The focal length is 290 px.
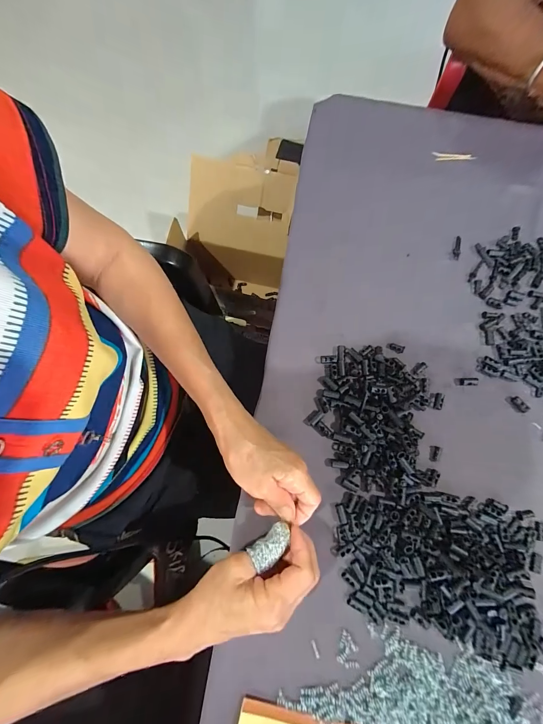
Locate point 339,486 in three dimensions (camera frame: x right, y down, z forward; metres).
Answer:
(0.074, 0.136, 0.322)

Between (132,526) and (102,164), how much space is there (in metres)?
1.01

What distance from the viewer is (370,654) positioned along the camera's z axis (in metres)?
0.28

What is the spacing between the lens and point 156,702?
0.38 m

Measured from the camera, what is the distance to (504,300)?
1.205 ft

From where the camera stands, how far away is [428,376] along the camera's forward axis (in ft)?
1.13

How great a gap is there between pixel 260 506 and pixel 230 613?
0.271 feet

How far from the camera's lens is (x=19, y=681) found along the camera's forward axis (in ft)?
0.77

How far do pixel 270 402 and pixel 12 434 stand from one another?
0.23 metres

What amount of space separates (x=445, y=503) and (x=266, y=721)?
0.867 feet

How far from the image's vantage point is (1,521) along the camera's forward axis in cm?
19.7

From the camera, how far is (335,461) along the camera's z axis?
31.9cm

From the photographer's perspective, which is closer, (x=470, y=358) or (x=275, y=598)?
(x=275, y=598)

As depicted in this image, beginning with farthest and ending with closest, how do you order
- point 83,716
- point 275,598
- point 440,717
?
1. point 83,716
2. point 440,717
3. point 275,598

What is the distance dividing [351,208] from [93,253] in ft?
1.38

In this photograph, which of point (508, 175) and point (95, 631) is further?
point (508, 175)

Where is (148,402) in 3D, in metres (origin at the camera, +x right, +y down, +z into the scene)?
(-0.136, 0.045, 0.326)

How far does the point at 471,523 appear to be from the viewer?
30.8 cm

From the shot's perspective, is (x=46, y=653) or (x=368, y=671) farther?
(x=368, y=671)

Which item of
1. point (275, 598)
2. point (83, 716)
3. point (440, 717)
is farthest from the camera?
point (83, 716)

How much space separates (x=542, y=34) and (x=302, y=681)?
0.84 m

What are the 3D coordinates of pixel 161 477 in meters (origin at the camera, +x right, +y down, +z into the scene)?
(-0.140, 0.147, 0.374)

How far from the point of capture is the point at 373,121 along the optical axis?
425 mm
